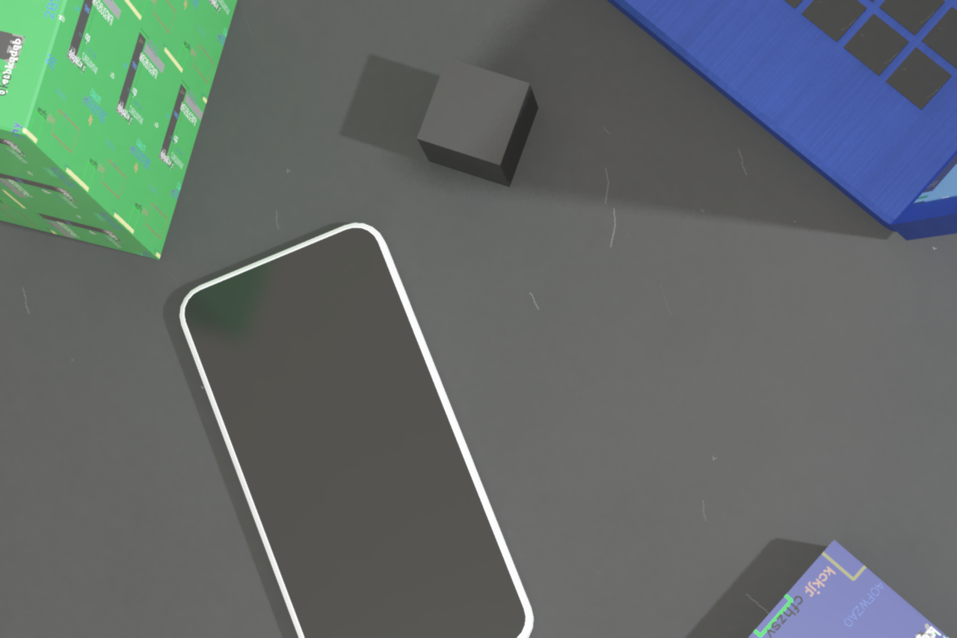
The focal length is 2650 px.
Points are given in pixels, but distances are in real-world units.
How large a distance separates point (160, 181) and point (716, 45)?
7.87 inches

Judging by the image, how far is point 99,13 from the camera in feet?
2.692

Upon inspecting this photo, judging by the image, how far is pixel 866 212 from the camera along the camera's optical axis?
91.7 centimetres

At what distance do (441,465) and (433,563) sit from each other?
3.4 centimetres

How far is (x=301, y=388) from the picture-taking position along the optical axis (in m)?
0.923

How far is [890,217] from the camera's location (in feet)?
2.974

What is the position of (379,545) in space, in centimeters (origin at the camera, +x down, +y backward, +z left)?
(7.8, -90.8, 3.4)

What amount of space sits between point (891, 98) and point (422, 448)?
202mm

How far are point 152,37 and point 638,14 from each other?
174 millimetres

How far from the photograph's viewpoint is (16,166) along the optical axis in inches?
33.05

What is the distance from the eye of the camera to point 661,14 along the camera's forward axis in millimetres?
930

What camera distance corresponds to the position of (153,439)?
36.77 inches

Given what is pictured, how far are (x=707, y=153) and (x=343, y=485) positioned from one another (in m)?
0.173

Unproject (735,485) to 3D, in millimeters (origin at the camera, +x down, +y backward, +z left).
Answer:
(57, -906, -88)

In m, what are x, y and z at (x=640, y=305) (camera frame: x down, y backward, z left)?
(-0.005, -0.923, -0.056)

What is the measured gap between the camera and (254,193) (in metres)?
0.947

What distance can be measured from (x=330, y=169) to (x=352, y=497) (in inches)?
4.72

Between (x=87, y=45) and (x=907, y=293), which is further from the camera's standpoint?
(x=907, y=293)

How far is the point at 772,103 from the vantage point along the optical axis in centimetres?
91.9

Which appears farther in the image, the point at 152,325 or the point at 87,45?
the point at 152,325
